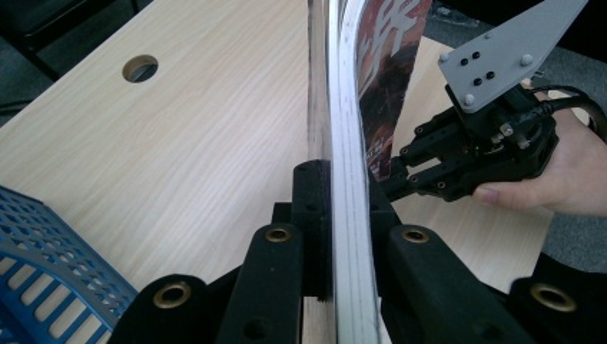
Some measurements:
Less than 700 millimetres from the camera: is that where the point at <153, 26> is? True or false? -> True.
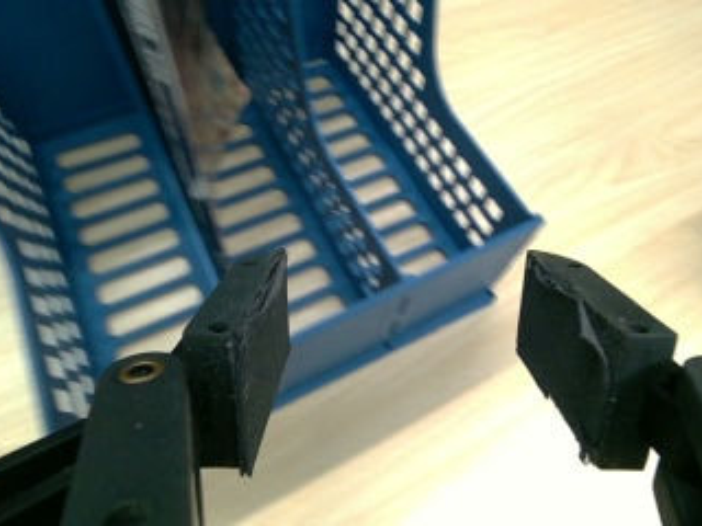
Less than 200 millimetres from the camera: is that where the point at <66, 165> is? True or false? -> False.
